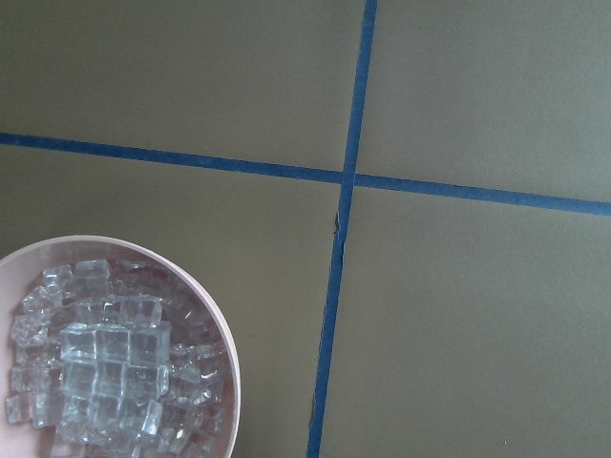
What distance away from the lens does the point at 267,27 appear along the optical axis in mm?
378

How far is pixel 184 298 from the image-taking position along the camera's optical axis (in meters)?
0.32

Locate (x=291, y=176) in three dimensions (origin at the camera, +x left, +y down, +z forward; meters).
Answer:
(0.013, -0.044, 0.372)

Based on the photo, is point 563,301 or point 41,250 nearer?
point 41,250

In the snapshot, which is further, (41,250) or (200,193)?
(200,193)

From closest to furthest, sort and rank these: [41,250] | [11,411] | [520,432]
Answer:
[41,250] → [11,411] → [520,432]

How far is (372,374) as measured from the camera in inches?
14.31

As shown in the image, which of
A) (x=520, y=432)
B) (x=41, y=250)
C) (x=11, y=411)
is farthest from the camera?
(x=520, y=432)

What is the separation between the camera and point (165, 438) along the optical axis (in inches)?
12.57

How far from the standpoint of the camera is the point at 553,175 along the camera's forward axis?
0.36 metres

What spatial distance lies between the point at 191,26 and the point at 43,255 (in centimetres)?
22.4

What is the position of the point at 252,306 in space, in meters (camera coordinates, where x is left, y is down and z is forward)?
(0.045, 0.066, 0.370)

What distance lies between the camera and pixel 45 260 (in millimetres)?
306

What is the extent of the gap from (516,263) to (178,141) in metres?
0.30

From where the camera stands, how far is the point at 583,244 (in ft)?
1.18

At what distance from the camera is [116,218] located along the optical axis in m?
0.38

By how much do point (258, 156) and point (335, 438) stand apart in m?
0.24

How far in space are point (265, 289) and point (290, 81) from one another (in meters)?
0.18

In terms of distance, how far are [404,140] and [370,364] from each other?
18.8 cm

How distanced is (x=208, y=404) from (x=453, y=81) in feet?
1.04

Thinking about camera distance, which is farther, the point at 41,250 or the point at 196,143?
the point at 196,143

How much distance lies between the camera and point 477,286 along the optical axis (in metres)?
0.36

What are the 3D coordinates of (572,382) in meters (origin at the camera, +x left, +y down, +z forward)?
(-0.215, 0.125, 0.355)
